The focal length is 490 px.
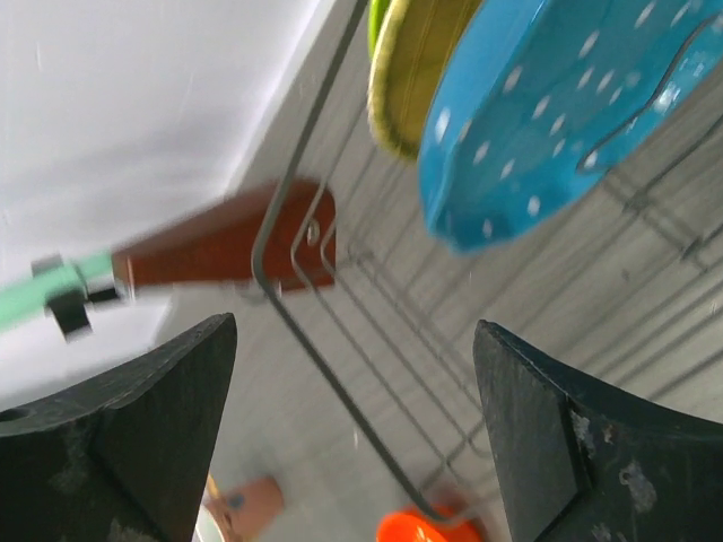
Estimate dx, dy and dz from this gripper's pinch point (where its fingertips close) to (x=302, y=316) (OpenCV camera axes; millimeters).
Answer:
(-66, 36, 418)

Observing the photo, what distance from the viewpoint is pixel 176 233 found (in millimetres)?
412

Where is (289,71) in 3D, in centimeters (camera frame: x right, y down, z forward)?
(-7.4, -20.5, 50.1)

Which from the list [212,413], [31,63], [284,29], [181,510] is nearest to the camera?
[181,510]

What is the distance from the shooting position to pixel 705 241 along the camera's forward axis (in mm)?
280

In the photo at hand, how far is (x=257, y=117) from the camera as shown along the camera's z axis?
1.822 ft

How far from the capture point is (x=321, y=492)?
621 mm

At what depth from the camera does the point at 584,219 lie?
1.064 ft

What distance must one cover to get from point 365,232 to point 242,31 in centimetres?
21.6

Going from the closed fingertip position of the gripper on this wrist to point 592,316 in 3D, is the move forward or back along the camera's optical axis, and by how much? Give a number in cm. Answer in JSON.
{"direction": "forward", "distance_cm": 18.5}

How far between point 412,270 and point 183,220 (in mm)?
208

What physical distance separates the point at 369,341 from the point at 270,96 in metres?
0.286

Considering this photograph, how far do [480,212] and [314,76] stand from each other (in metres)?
0.309

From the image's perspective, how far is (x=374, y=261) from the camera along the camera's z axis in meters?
0.468

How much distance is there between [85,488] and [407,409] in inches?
17.04

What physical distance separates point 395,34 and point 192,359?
17.1 cm

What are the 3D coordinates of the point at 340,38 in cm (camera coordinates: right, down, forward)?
(-1.9, -20.9, 43.9)

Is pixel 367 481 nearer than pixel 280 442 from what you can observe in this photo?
Yes

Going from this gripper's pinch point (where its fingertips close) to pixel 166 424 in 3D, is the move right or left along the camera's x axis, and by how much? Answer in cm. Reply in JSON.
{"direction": "left", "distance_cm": 3.6}

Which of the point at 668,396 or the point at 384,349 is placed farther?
the point at 384,349

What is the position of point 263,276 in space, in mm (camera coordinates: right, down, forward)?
(-90, 5, 448)

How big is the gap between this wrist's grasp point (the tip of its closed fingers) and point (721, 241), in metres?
0.246

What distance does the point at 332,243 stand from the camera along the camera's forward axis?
49.9cm

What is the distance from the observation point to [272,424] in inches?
26.30

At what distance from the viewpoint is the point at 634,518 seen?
6.4cm

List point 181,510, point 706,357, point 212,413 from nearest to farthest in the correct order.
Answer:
point 181,510, point 212,413, point 706,357

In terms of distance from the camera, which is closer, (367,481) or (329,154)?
(329,154)
